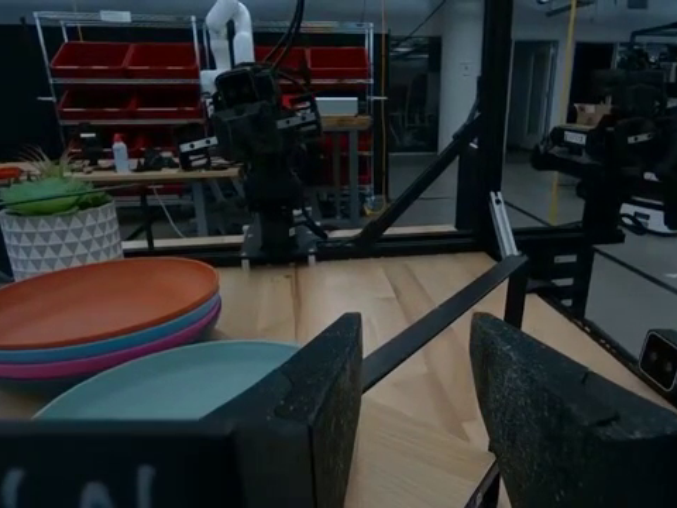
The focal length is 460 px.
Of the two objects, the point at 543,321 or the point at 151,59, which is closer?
the point at 543,321

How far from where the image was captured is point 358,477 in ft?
0.925

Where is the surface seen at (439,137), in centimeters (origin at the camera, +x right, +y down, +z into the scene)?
(98.4, -112.7, 436.2)

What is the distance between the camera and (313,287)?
2.242ft

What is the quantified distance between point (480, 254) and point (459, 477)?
56.5cm

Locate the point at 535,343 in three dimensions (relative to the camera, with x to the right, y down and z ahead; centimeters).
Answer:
(3.7, 1.7, 8.3)

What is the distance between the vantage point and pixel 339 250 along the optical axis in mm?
786

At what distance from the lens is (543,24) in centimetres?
407.9

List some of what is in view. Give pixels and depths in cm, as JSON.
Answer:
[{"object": "blue plate", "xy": [141, 336], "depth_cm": 35.4}, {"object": "magenta plate", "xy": [100, 361], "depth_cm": 34.2}]

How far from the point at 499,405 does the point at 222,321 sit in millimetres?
538

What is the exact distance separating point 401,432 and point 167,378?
0.175m

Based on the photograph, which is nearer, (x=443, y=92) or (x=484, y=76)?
(x=484, y=76)

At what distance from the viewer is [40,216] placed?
604 millimetres

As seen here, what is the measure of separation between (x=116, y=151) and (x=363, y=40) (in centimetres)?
211.4

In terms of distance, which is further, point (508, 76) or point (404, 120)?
point (404, 120)

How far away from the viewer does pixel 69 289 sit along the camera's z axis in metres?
0.468

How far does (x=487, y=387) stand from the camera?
0.090m

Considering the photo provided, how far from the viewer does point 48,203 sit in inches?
23.92
